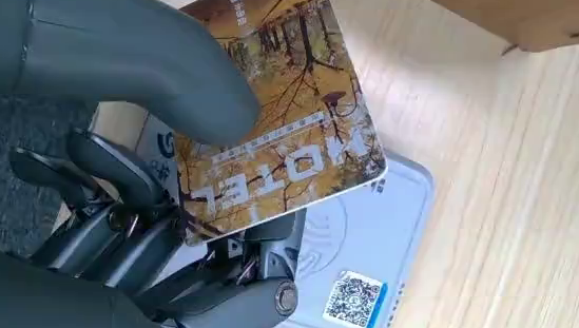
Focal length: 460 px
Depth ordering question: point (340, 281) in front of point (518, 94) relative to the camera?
yes
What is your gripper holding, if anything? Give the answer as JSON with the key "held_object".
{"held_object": "card"}
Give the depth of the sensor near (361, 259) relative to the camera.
7.9 inches
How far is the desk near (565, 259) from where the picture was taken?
10.8 inches
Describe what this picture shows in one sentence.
A dark robotic hand holds a card printed with an autumn tree scene above a pale grey device on a light wooden surface.
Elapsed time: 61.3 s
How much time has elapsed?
The elapsed time is 61.3 seconds.
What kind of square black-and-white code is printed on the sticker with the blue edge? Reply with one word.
QR
